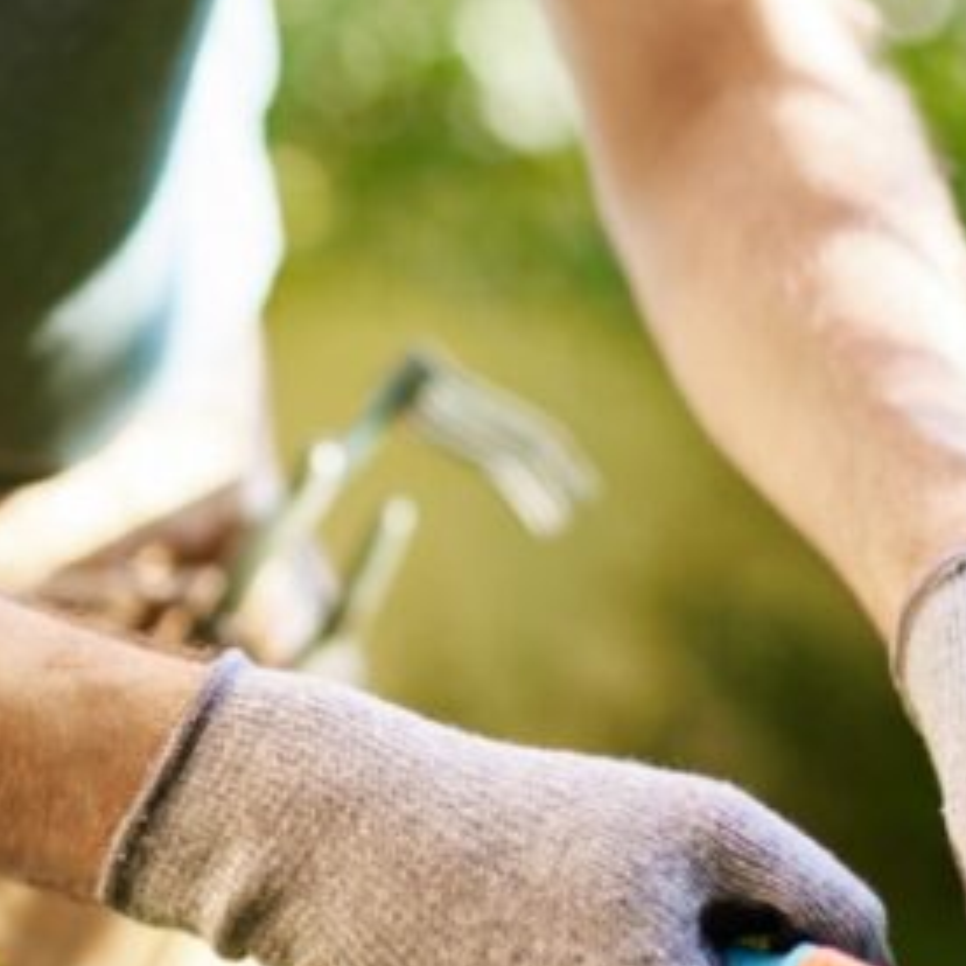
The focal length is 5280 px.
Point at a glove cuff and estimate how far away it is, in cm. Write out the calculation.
Location: (162, 782)
Edge pixels: (103, 904), (232, 652)
Size in the image = sqrt((232 - 103)^2 + (904 - 652)^2) = 283 px
Actual size ≈ 7.8 cm
Depth = focal length * actual size / size in the image = 5280 * 7.8 / 283 = 145.5 cm
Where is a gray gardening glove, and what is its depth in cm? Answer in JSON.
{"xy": [488, 922], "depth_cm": 140.8}
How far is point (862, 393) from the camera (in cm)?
173.9
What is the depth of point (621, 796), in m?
1.416
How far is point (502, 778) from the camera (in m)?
1.431
